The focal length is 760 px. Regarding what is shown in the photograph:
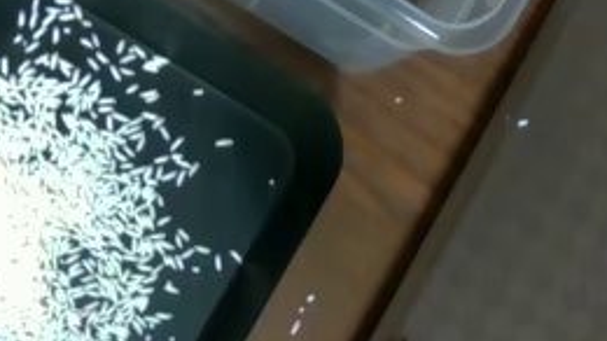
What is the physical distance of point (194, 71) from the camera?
1.029ft

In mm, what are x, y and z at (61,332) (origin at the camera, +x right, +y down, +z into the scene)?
(-96, 65, 294)

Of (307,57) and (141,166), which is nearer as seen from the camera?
(141,166)

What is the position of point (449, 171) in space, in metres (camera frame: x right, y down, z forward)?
(0.064, 0.001, 0.339)

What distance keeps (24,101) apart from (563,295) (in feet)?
0.807

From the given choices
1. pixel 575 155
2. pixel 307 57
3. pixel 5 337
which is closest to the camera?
pixel 5 337

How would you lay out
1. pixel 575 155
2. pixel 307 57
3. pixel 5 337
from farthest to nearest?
pixel 575 155, pixel 307 57, pixel 5 337

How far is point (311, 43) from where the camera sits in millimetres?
323

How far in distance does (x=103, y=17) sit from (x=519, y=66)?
0.598ft

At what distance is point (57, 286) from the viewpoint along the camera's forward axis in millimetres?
295

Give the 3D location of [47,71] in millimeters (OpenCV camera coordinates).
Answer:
(-102, -39, 302)

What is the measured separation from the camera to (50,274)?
0.295m

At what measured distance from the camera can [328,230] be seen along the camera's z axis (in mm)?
324

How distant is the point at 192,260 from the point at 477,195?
0.419ft

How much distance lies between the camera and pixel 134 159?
306 mm

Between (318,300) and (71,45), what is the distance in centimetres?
14.5

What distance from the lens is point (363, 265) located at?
0.326 metres

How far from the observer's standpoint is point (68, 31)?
30.5 cm

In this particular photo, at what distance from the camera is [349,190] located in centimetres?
32.8

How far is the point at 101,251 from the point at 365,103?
12.7cm

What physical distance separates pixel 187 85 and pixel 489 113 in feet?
0.439
